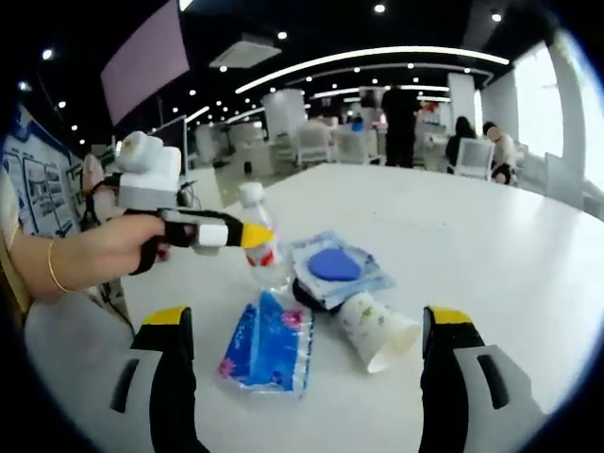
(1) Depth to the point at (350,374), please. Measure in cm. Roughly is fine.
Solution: 17 cm
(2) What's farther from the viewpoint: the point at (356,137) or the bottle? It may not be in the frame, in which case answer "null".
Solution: the point at (356,137)
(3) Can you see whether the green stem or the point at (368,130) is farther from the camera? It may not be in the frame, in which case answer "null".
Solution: null
